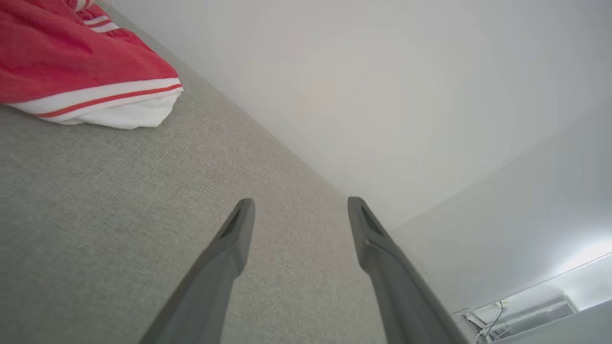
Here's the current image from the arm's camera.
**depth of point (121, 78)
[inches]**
7.1

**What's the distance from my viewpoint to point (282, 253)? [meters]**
0.227

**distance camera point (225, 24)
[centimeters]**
43.9

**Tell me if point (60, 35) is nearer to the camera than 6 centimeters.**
No

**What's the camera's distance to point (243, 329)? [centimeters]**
16.7

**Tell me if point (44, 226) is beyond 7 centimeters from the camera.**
Yes

